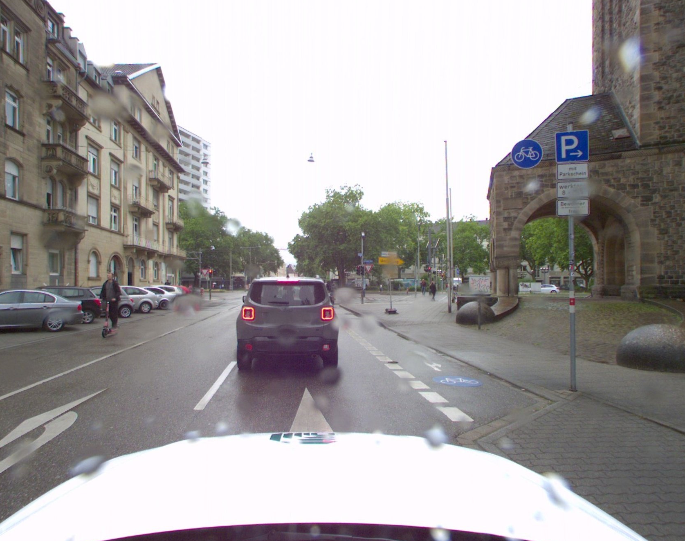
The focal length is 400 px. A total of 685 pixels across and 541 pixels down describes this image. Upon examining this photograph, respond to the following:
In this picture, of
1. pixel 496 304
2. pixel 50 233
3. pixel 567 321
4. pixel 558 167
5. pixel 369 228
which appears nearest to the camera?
pixel 558 167

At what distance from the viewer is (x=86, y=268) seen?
82.9ft

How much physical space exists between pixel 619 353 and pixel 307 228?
227 ft

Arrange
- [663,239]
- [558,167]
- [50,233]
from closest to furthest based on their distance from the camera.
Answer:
[558,167] → [663,239] → [50,233]

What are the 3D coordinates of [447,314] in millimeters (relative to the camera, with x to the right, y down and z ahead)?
(4400, 1907, 17915)

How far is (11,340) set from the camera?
10.2 metres

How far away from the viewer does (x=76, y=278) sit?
938 inches

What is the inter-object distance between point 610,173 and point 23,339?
22.9 m

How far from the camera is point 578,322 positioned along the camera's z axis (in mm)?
13262

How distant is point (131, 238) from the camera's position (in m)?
32.9

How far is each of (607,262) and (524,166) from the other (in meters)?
20.2

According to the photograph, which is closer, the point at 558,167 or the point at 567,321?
the point at 558,167

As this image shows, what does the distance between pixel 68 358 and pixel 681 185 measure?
2235 cm

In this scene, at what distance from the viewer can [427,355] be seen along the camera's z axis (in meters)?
8.75

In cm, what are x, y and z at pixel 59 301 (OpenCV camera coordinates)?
(-977, 107, 1252)

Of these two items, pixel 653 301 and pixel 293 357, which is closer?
pixel 293 357

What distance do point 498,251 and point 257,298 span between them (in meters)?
15.8

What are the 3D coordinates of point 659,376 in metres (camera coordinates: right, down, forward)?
(4.77, 1.61, 6.66)

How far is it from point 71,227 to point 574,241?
65667 millimetres

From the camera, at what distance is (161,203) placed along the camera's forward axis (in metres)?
40.8

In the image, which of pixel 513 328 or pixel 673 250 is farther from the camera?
pixel 673 250

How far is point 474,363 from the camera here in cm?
784

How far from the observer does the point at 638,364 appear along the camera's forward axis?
737cm
